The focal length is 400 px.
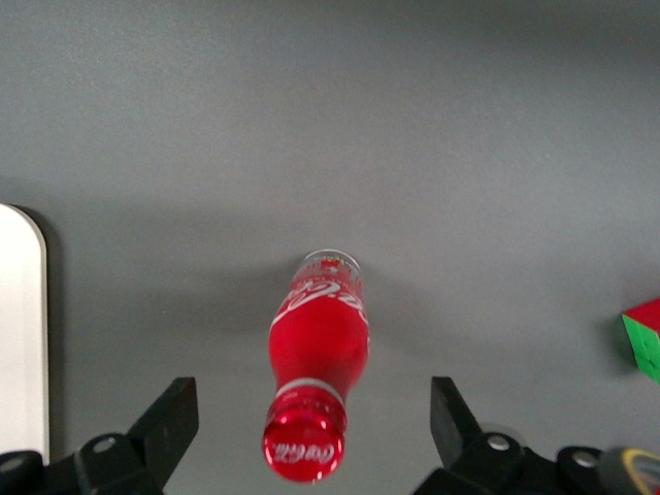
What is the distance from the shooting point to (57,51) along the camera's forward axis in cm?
27.6

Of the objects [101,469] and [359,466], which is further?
[359,466]

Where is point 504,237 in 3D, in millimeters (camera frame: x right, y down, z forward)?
(130, -8, 304)

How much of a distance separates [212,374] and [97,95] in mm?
231

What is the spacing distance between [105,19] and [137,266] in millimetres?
177

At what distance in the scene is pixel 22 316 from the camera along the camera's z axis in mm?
315

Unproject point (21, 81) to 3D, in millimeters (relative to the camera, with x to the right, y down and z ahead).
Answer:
(-223, -118, 281)

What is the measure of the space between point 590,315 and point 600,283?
0.090 ft

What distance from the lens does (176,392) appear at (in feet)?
0.418

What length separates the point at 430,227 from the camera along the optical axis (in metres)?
0.302

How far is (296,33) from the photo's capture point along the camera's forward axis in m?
0.274

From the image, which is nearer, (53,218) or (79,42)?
(79,42)

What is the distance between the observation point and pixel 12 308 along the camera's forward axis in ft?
1.028

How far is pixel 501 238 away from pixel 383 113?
0.131 m

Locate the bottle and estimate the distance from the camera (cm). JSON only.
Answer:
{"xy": [318, 345], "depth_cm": 17.0}

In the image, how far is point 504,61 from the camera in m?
0.278

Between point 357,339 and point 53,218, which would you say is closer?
point 357,339

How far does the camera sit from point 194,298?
12.39 inches
